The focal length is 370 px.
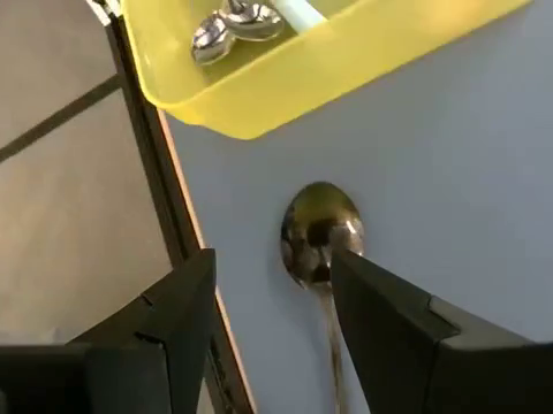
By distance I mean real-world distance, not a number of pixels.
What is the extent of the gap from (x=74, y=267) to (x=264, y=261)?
0.998m

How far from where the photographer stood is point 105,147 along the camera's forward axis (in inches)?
40.72

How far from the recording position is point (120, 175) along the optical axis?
3.263ft

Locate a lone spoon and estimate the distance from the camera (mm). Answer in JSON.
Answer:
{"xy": [318, 240], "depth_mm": 169}

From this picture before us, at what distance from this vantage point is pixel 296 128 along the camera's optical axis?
19.2 cm

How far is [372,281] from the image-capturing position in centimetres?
8.5

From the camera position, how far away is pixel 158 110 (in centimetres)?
22.5

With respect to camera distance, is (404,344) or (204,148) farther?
(204,148)

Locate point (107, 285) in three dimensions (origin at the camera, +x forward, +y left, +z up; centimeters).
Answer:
(94.2, 43.9, -20.5)

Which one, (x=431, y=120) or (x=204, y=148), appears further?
(x=204, y=148)

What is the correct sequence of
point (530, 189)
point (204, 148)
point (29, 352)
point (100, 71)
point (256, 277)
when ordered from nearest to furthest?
point (29, 352), point (530, 189), point (256, 277), point (204, 148), point (100, 71)

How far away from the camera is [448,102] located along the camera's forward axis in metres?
0.171

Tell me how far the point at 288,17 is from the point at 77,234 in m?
1.021

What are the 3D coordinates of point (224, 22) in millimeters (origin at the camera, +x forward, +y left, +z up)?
(197, 28, 98)

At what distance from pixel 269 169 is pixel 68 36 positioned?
1.300 meters

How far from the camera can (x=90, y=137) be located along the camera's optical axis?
106.2 centimetres

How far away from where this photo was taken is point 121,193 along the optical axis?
0.980 meters
